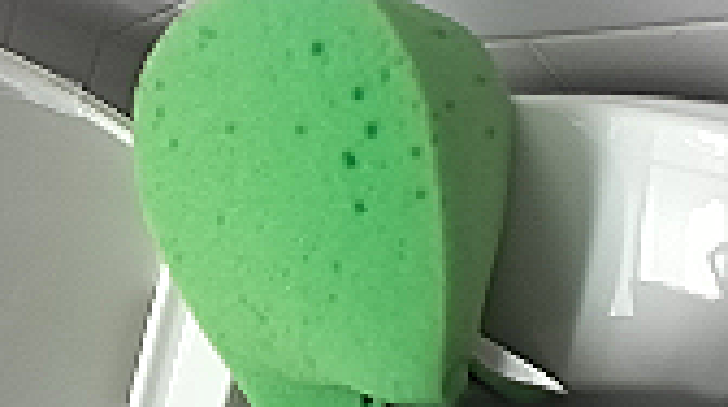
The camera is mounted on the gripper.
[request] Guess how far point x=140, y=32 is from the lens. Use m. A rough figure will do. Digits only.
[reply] 0.36
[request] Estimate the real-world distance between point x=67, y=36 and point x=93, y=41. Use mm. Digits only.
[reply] 25
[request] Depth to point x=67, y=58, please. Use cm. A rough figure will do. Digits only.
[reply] 45
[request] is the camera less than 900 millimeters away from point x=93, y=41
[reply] yes
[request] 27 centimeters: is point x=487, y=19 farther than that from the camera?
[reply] no
